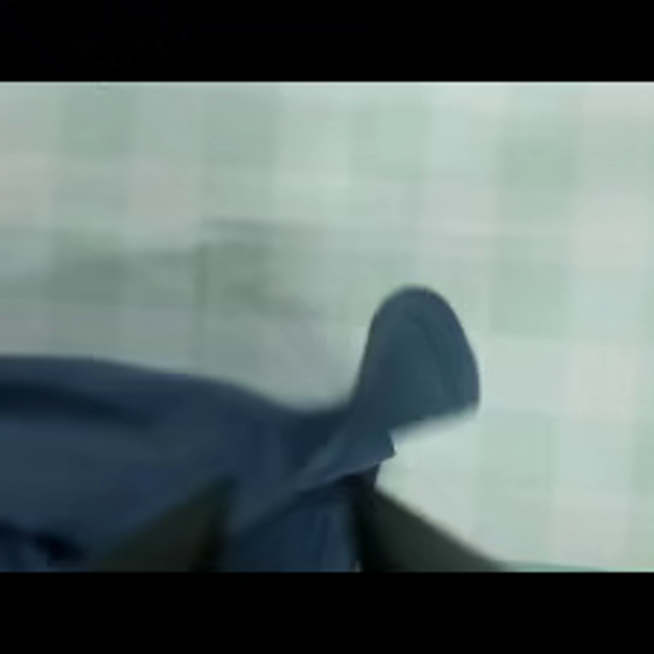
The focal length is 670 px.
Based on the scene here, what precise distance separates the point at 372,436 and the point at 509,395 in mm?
79

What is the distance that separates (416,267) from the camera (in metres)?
0.373

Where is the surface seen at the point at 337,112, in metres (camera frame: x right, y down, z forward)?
(0.029, -0.139, 0.370)

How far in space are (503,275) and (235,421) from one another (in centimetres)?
17.0

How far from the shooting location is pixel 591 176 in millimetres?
365

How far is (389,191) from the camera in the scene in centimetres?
37.0

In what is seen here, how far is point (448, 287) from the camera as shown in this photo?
1.220 ft

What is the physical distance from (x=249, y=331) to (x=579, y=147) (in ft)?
0.676

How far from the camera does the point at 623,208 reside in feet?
1.198

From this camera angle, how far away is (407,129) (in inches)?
14.53

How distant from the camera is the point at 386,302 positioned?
0.372m

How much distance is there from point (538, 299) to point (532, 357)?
0.032 metres

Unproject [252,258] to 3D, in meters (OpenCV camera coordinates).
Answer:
(-0.018, -0.059, 0.374)

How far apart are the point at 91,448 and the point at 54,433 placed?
23 millimetres

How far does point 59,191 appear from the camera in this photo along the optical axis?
37.5cm

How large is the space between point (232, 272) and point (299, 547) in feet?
0.528

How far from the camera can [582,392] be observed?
0.369 meters

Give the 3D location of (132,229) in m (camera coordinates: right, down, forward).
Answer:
(-0.085, -0.075, 0.375)
